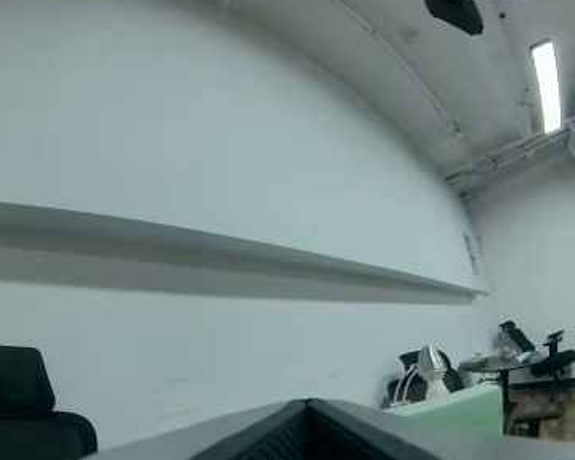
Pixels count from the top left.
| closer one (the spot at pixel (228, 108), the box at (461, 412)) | The box at (461, 412) |
